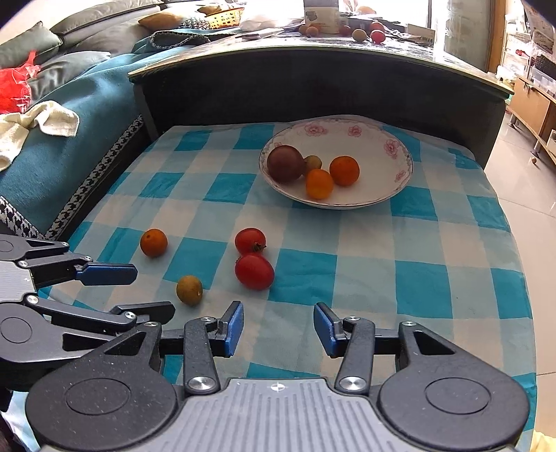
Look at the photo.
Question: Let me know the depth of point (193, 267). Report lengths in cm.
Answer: 24.2 cm

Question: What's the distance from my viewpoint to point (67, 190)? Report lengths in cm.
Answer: 28.8 cm

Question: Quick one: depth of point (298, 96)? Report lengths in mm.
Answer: 333 mm

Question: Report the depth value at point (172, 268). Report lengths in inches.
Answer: 9.6 in

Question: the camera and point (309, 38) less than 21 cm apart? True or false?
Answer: false

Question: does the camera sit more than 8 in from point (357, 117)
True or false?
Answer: true

